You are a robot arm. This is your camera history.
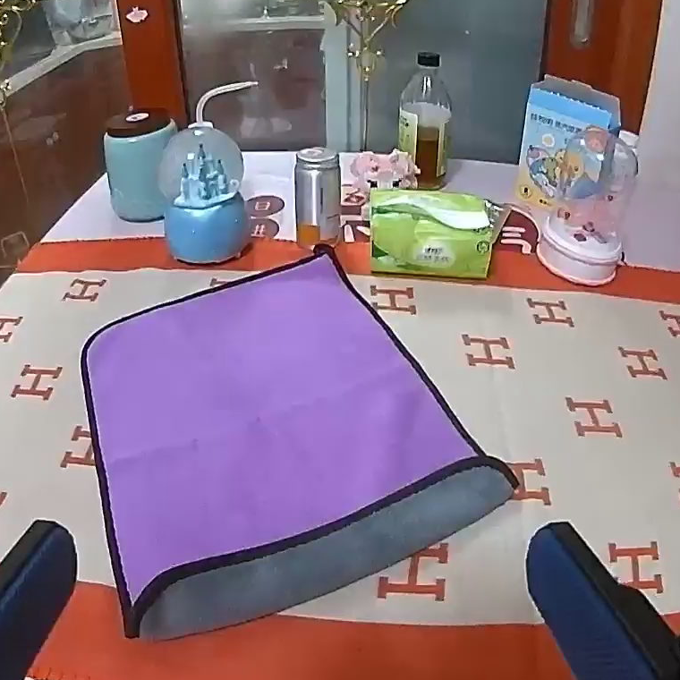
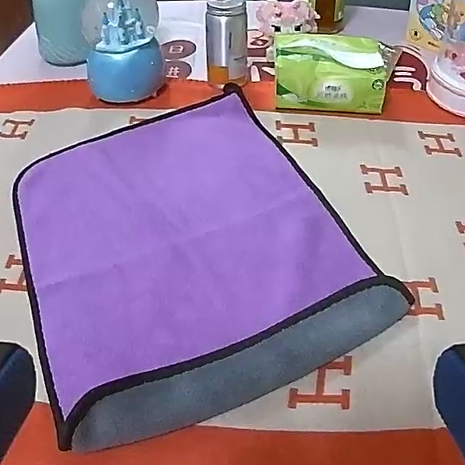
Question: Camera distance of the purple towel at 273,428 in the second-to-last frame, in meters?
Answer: Around 0.445 meters.

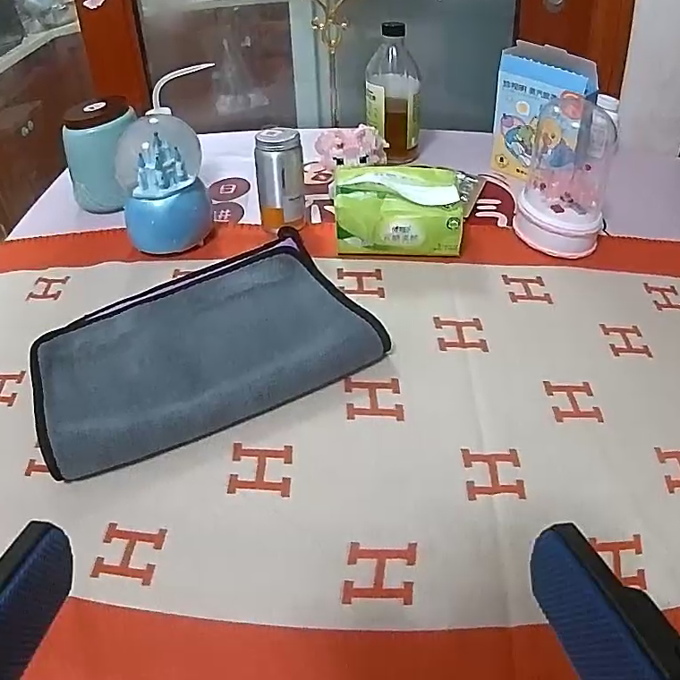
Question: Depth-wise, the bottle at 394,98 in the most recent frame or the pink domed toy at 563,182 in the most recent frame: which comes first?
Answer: The pink domed toy is closer.

